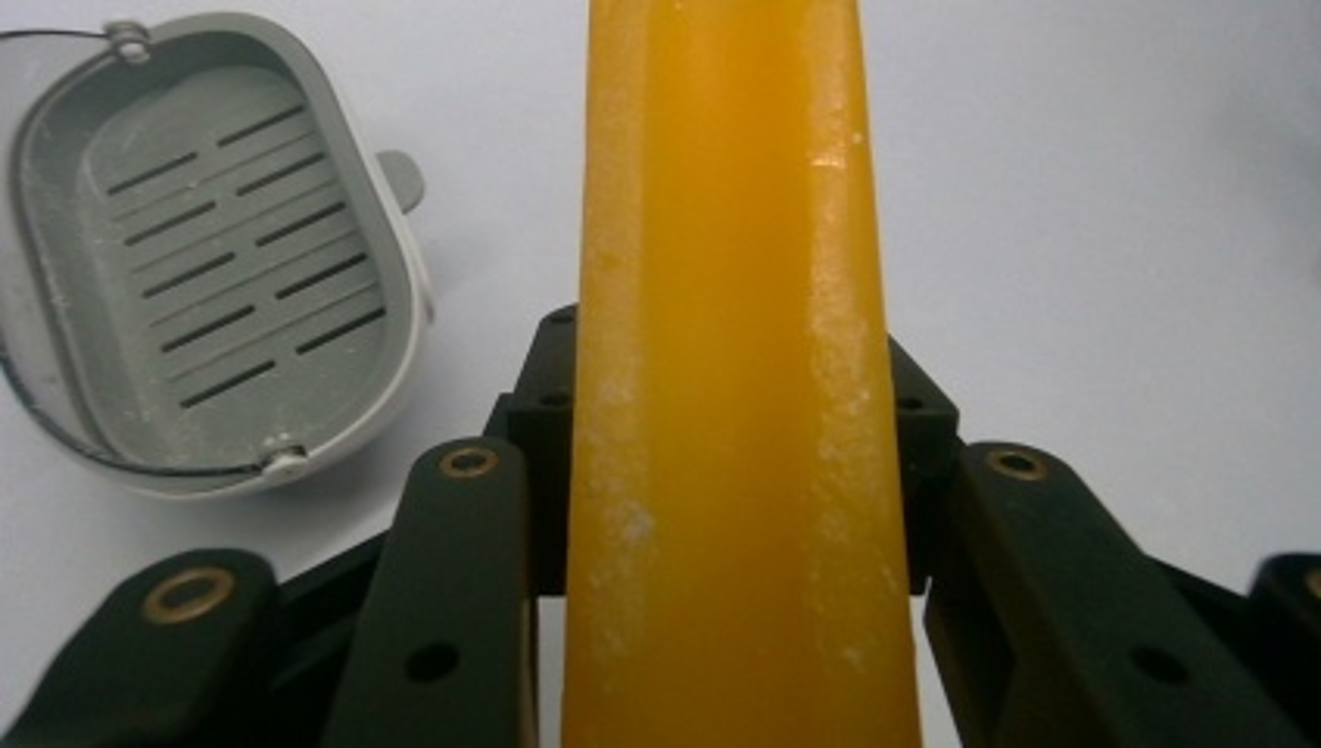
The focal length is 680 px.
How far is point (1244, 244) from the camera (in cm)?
32.2
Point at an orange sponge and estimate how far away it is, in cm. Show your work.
Location: (727, 375)
Edges: (574, 374), (889, 374)
Apparent size = 889 - 574 = 315 px
True size ≈ 3.5 cm
Distance = focal length × true size / apparent size = 680 × 3.5 / 315 = 7.6 cm
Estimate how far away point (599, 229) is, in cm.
7.9
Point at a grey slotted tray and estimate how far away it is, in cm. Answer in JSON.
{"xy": [219, 247], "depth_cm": 17.5}
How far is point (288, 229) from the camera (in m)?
0.18
